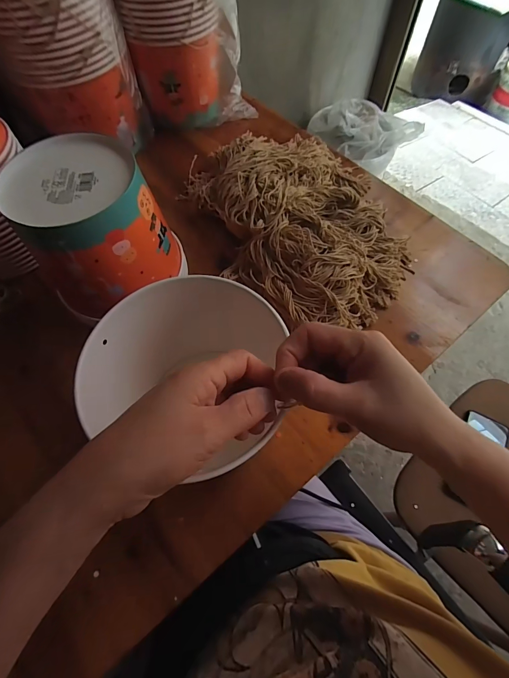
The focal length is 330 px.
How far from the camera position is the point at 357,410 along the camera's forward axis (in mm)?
194

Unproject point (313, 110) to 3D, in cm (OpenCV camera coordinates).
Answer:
(20.3, -79.6, 113.1)

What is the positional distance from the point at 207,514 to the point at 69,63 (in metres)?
0.55

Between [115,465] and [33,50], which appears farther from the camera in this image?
[33,50]

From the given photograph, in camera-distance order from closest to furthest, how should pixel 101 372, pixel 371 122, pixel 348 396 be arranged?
pixel 348 396
pixel 101 372
pixel 371 122

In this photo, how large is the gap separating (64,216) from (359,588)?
404mm

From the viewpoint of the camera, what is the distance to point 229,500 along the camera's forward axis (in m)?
0.33

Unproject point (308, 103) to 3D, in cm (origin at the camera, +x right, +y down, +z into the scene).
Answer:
(18.2, -80.2, 110.7)

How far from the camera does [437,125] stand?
1938 millimetres

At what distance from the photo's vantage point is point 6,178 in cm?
30.6

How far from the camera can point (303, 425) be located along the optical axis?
0.36m

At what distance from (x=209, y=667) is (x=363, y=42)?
62.48 inches

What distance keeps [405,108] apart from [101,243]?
256.2 cm

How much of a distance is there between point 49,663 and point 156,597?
0.315 ft

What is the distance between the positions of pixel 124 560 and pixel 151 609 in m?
0.05

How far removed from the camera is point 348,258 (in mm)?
380

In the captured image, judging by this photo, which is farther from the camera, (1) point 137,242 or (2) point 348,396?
(1) point 137,242

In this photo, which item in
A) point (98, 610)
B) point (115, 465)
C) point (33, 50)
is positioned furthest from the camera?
point (33, 50)

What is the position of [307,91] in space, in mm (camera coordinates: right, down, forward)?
(174, -818, 1077)

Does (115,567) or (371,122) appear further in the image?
(371,122)

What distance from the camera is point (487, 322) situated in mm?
1189

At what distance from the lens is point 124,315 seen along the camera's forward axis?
0.28 metres

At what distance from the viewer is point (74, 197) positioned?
1.003 feet
